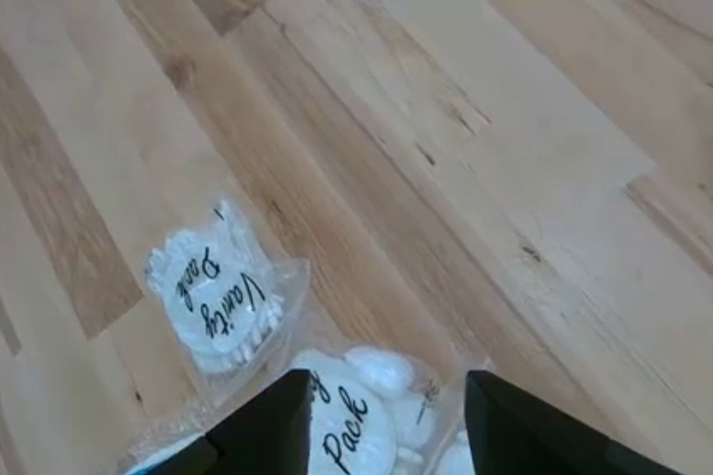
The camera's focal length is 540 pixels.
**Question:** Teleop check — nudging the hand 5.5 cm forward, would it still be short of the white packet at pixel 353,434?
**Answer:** Yes

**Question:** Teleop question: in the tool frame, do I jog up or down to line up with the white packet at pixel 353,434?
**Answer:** Down

